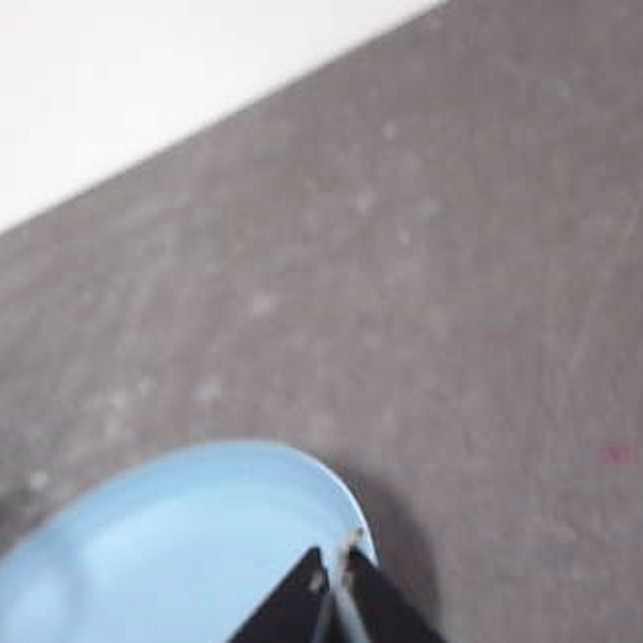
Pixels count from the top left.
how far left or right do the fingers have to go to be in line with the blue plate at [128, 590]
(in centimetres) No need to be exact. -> 8 cm left
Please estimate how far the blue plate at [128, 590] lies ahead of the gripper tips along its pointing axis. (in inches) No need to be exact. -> 7 in
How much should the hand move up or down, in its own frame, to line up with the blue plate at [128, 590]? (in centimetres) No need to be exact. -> 13 cm down
